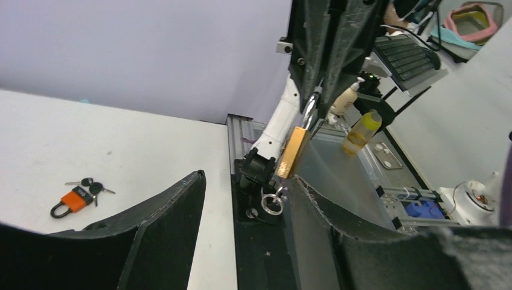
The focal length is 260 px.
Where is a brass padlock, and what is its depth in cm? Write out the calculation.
Location: (301, 135)
Edges: (281, 177), (304, 129)
Size in pixels = sqrt((304 - 281)**2 + (177 - 129)**2) = 53 px
Real size ~ 3.4 cm
Depth = focal length * real size / size in pixels = 260 * 3.4 / 53 = 16.7 cm
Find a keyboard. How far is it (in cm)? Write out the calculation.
Location: (400, 54)
Edges: (390, 37), (420, 82)
Size in pixels = sqrt((420 - 390)**2 + (82 - 37)**2) = 54 px
Real size ~ 15.6 cm
Depth = focal length * real size / size in pixels = 260 * 15.6 / 54 = 75.1 cm
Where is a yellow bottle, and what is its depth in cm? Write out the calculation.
Location: (361, 133)
Edges: (345, 153), (377, 113)
Size in pixels = sqrt((377 - 345)**2 + (153 - 113)**2) = 51 px
Real size ~ 18.6 cm
Depth = focal length * real size / size in pixels = 260 * 18.6 / 51 = 94.8 cm
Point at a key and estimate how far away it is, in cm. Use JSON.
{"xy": [86, 181], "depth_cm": 58.6}
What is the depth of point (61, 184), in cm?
57.2
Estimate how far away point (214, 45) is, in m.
0.73
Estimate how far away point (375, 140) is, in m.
2.70
